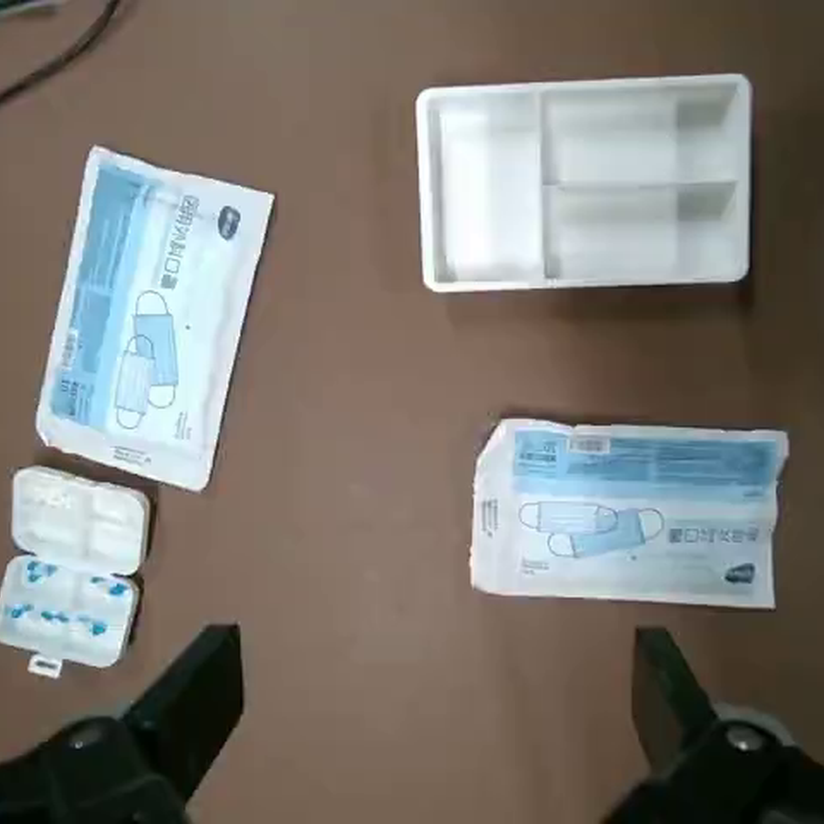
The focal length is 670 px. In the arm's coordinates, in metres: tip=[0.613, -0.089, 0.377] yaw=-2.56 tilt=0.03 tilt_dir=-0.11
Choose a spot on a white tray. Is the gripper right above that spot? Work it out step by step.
White tray: at (589, 181)
Spot straight below the gripper: (487, 435)
Offset right in the image ≈ 0.078 m
Offset up in the image ≈ 0.195 m
Image right, in the arm's axes = (cos(yaw), sin(yaw)) = (cos(-2.56), sin(-2.56)) = (-0.836, -0.549)
Image up, in the arm's axes = (-sin(yaw), cos(yaw)) = (0.549, -0.836)
Move = offset right × image right + offset up × image up = 0.078 × (-0.836, -0.549) + 0.195 × (0.549, -0.836) = (0.042, -0.206) m
Goal = tip + move = (0.613, -0.089) + (0.042, -0.206) = (0.655, -0.295) m
Distance to move = √(0.042² + (-0.206)²) = 0.210 m
Lined up (within 0.02 m)? 0.210 ≥ 0.02, so no
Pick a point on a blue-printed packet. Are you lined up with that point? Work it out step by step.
Blue-printed packet: at (624, 514)
Spot straight below the gripper: (487, 435)
Offset right in the image ≈ 0.107 m
Offset up in the image ≈ -0.061 m
Image right, in the arm's axes = (cos(yaw), sin(yaw)) = (cos(-2.56), sin(-2.56)) = (-0.836, -0.549)
Image up, in the arm's axes = (-sin(yaw), cos(yaw)) = (0.549, -0.836)
Move = offset right × image right + offset up × image up = 0.107 × (-0.836, -0.549) + (-0.061) × (0.549, -0.836) = (-0.123, -0.008) m
Goal = tip + move = (0.613, -0.089) + (-0.123, -0.008) = (0.490, -0.097) m
Distance to move = √((-0.123)² + (-0.008)²) = 0.123 m
Lined up (within 0.02 m)? 0.123 ≥ 0.02, so no
